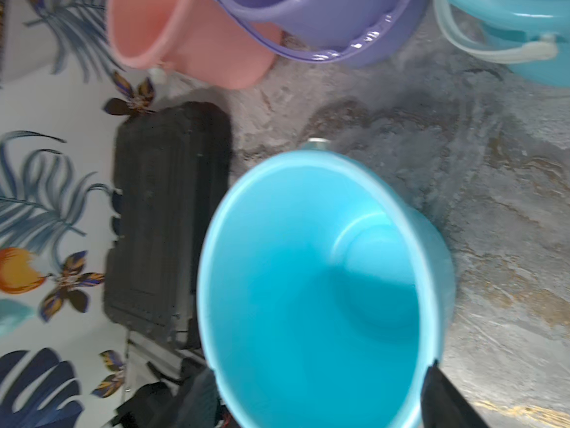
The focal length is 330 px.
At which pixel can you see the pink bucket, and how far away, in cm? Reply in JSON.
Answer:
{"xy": [159, 4], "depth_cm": 52.9}

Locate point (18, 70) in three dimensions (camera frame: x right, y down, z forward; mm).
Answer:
(-452, -230, 612)

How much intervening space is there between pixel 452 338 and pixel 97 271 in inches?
27.81

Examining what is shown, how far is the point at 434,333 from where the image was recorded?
184 millimetres

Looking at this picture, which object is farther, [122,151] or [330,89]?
[122,151]

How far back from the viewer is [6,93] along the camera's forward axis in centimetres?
60.4

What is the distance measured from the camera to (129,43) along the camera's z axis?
0.492 metres

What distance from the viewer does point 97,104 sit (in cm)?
70.7

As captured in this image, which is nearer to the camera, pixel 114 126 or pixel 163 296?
pixel 163 296

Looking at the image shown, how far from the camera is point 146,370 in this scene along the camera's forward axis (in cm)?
74.6

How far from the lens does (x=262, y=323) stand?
0.354 metres

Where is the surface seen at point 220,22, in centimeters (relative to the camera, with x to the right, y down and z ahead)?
(-7.9, -22.7, 42.0)

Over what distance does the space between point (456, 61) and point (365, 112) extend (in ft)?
0.395

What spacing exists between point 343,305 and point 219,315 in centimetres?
16.1

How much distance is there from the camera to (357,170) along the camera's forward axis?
0.230m

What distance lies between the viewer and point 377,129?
0.409 meters

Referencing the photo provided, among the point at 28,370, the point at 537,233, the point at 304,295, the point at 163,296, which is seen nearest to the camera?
the point at 537,233

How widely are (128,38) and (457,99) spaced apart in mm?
460
